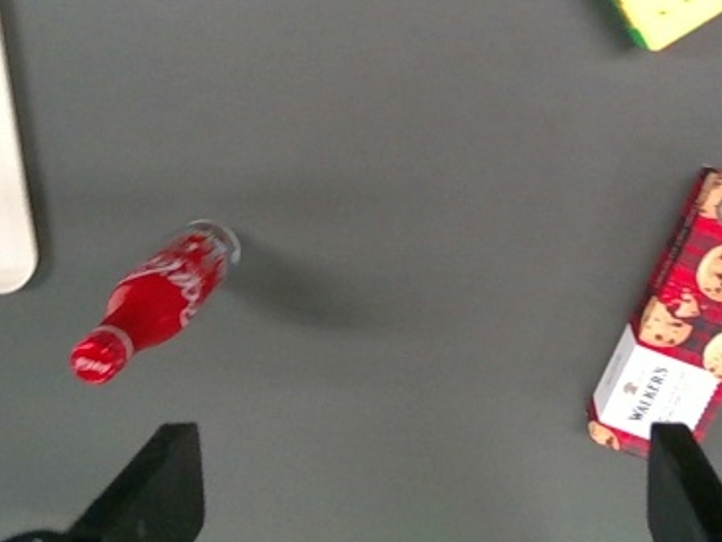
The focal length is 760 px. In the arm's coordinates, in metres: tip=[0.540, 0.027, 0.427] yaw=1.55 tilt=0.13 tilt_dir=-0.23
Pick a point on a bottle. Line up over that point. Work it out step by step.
Bottle: pixel (154, 302)
Spot straight below the gripper: (468, 100)
Error right in the image ≈ -0.207 m
Error up in the image ≈ -0.110 m
Image right, in the arm's axes = (cos(yaw), sin(yaw)) = (cos(1.55), sin(1.55)) = (0.021, 1.000)
Image up, in the arm's axes = (-sin(yaw), cos(yaw)) = (-1.000, 0.021)
Move = error right · image right + error up · image up = -0.207 · (0.021, 1.000) + (-0.110) · (-1.000, 0.021) = (0.106, -0.209) m
Goal = tip + move = (0.540, 0.027) + (0.106, -0.209) = (0.646, -0.182) m
Distance to move = √(0.106² + (-0.209)²) = 0.234 m
Lined up to begin with (within 0.02 m)? 0.234 ≥ 0.02, so no
